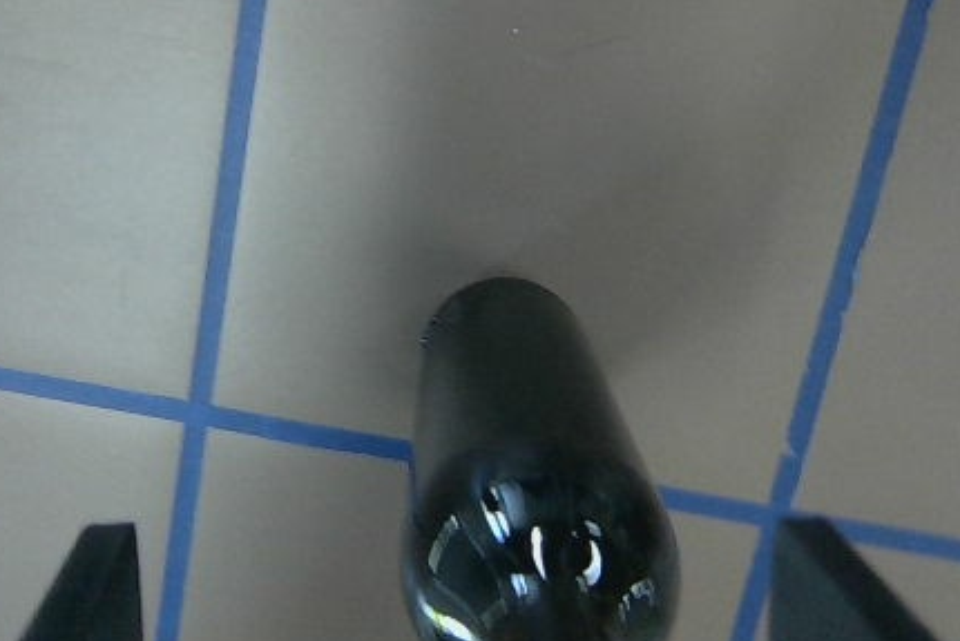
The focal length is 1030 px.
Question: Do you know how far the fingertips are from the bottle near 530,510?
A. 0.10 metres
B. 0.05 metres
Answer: A.

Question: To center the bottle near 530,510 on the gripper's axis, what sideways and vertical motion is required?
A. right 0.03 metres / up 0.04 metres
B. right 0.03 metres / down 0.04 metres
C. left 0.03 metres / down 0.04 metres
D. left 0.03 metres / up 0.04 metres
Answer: B.

